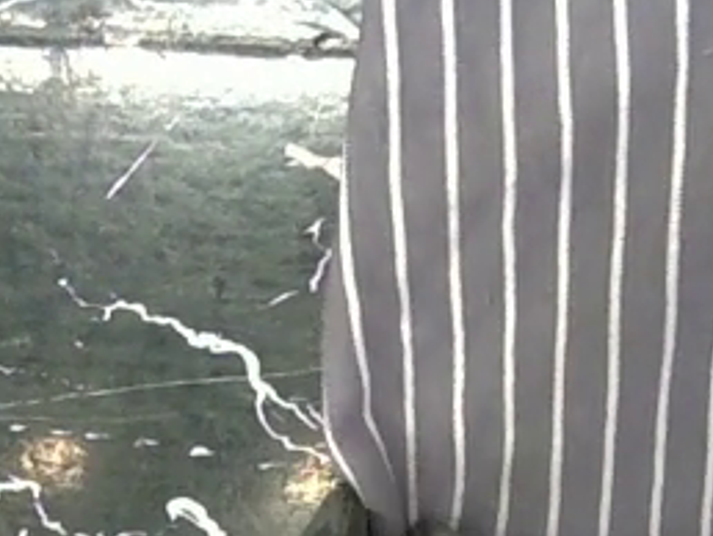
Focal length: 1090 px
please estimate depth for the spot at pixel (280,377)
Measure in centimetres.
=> 14.7cm
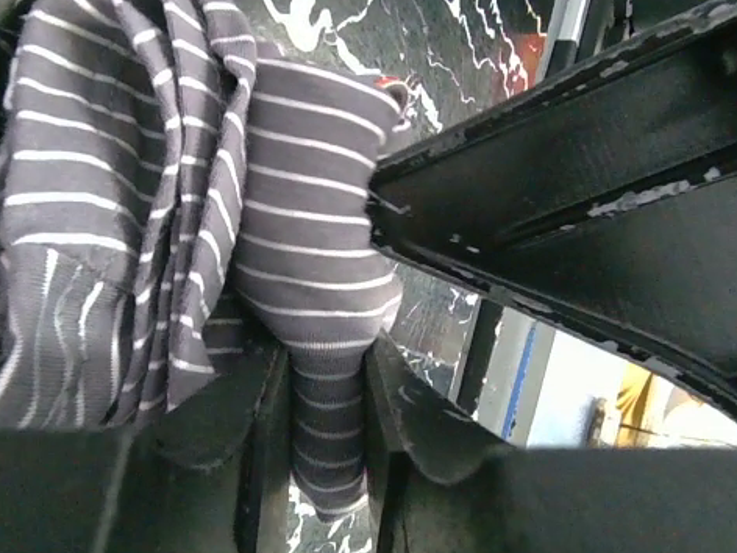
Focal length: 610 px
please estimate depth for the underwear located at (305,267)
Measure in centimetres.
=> 11.3cm
